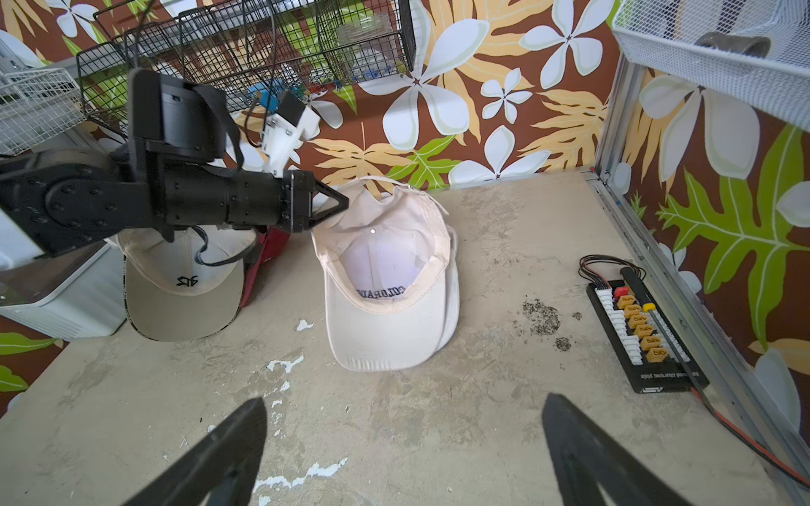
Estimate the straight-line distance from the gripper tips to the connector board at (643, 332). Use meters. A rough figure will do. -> 0.38 metres
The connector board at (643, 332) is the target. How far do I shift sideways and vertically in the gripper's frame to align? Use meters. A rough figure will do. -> 0.29 metres right, 0.15 metres down
